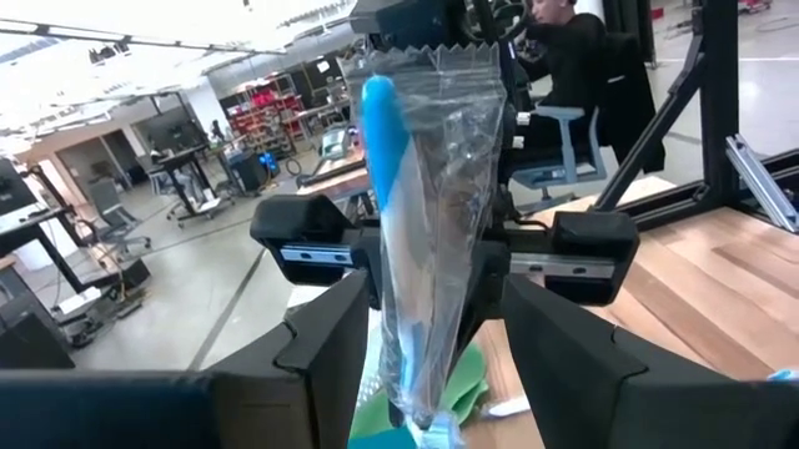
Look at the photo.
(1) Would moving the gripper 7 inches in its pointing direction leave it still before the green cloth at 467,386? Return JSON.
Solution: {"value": true}
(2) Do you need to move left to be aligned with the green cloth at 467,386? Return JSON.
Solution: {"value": false}
